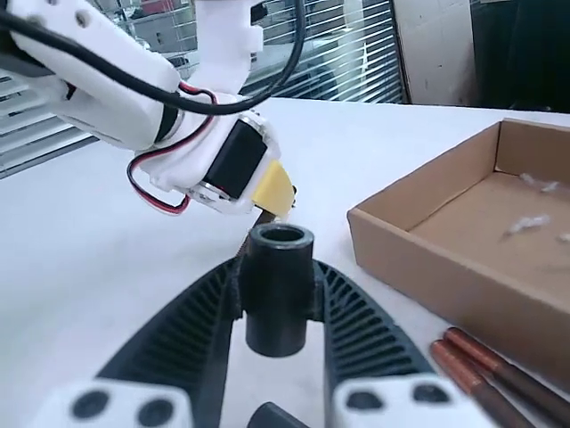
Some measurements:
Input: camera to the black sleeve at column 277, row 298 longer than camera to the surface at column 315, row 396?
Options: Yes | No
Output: No
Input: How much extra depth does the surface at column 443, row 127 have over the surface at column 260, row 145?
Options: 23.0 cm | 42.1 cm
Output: 23.0 cm
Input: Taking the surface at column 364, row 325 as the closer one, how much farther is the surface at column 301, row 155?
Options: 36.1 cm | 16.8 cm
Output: 36.1 cm
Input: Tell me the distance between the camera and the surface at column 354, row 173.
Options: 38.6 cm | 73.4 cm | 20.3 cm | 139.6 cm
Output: 38.6 cm
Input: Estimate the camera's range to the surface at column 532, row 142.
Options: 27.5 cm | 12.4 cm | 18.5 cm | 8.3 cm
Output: 27.5 cm
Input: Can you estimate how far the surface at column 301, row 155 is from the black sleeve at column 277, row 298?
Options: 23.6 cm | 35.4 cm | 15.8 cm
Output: 35.4 cm
